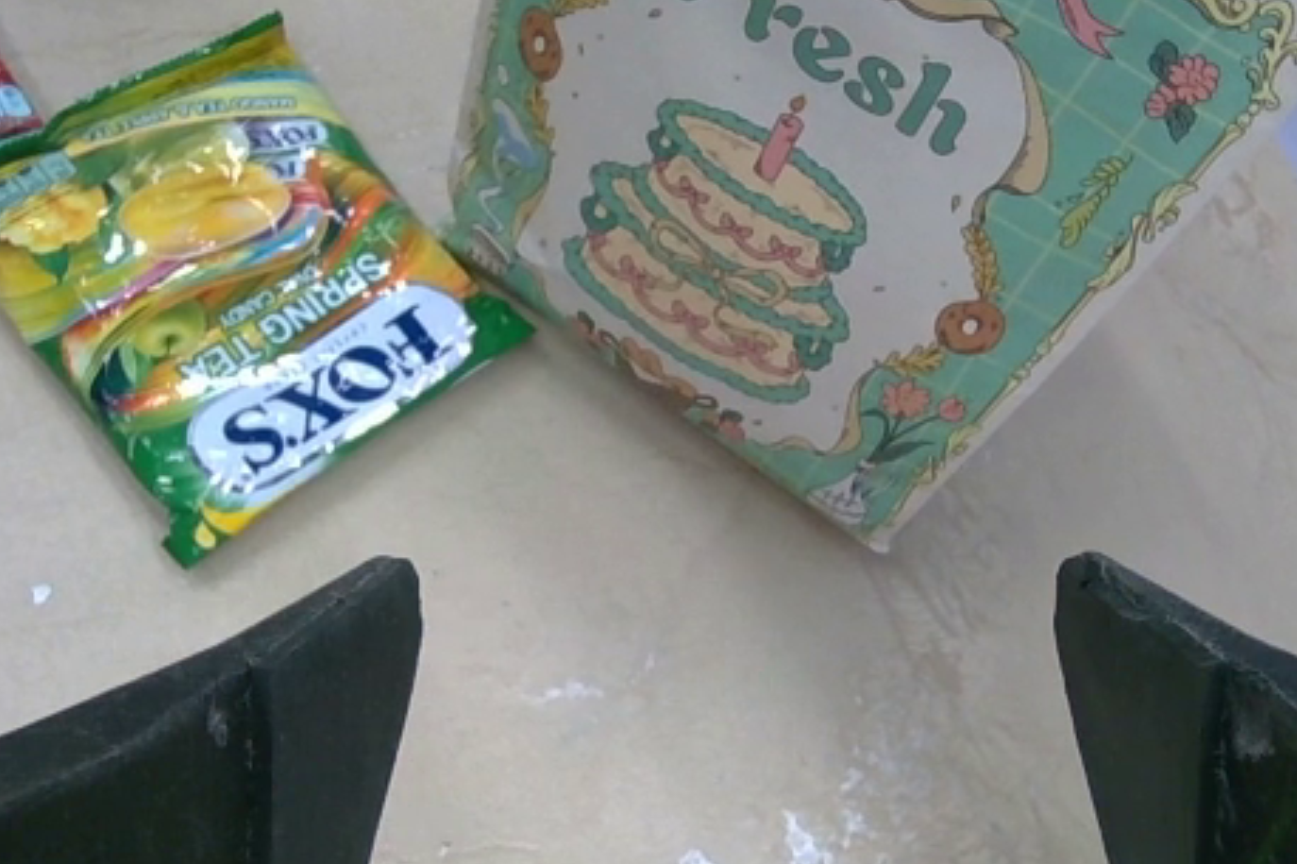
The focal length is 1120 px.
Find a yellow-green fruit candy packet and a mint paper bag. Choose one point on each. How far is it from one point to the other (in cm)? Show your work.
Yellow-green fruit candy packet: pixel (193, 245), depth ≈ 35.8 cm
Mint paper bag: pixel (867, 69), depth ≈ 27.9 cm
Difference across the image ≈ 21.2 cm
Depth difference = 35.8 - 27.9 = 7.9 cm
Distance = √(difference across the image² + depth difference²) = √(21.2² + 7.9²) = 22.6 cm
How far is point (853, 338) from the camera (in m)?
0.336
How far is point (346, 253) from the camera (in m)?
0.375
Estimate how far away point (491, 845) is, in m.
0.350
